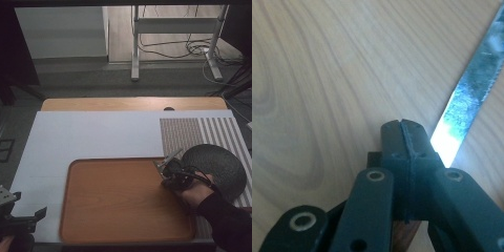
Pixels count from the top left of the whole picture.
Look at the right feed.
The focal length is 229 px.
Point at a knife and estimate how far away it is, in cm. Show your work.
Location: (472, 83)
Edge pixels: (463, 74), (490, 88)
Size in the image = √((490 - 463)² + (88 - 74)²) = 30 px
Actual size ≈ 1.5 cm
Distance from the camera = focal length × actual size / size in the image = 229 × 1.5 / 30 = 11.4 cm
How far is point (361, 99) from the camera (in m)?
0.116
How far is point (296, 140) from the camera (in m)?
0.114
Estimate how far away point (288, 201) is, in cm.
11.1
